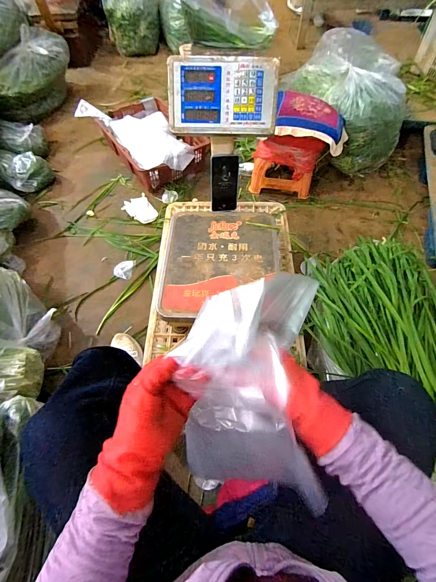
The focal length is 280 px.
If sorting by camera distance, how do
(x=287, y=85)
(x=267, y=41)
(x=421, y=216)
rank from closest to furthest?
(x=421, y=216) → (x=267, y=41) → (x=287, y=85)

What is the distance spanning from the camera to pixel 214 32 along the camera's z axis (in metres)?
1.164

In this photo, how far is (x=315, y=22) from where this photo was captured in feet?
6.232

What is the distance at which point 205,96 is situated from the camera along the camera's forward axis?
1.980 feet

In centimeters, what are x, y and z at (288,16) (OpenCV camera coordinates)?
(50.2, -194.5, 196.1)

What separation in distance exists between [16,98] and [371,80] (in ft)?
5.007

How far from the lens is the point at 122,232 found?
3.537ft

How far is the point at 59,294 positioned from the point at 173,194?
1.925 ft

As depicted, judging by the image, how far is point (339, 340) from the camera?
0.627 metres

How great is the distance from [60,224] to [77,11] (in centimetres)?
153.1

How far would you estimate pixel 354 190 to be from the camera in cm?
114.3

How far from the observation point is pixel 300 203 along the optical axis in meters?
1.112

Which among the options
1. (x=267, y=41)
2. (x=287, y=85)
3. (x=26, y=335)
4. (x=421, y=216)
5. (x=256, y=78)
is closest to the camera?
(x=256, y=78)

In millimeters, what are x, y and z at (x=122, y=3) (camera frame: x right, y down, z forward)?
(-535, -1620, 1558)

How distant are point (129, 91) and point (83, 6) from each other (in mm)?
721

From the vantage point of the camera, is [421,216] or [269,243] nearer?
[269,243]

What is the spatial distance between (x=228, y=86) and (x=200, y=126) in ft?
0.327

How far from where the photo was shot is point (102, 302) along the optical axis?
92.4cm

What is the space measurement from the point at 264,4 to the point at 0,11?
1143 mm

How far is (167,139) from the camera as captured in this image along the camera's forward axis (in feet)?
3.684

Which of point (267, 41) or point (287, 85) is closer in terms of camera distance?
point (267, 41)

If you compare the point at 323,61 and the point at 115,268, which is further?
the point at 323,61

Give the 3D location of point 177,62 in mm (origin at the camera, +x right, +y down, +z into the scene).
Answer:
(-86, -482, 583)
